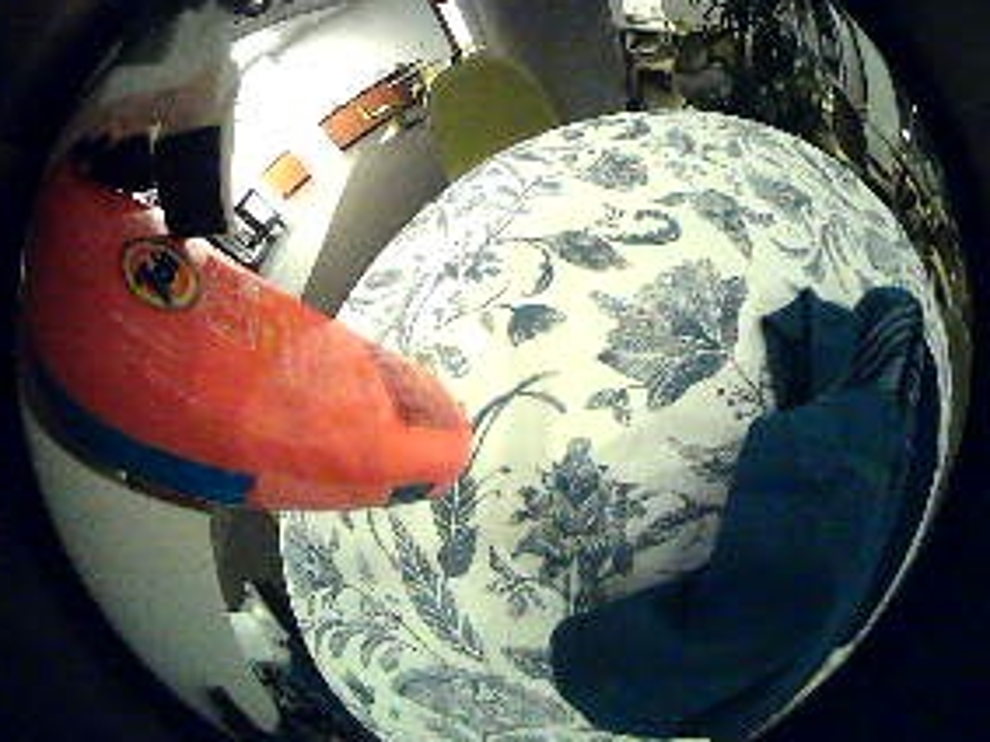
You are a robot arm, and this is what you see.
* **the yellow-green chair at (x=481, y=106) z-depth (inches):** 28
